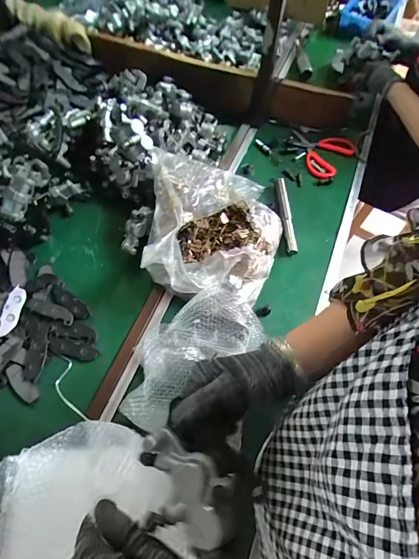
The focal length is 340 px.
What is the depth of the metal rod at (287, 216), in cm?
70.0
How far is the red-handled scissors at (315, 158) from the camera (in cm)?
80.0
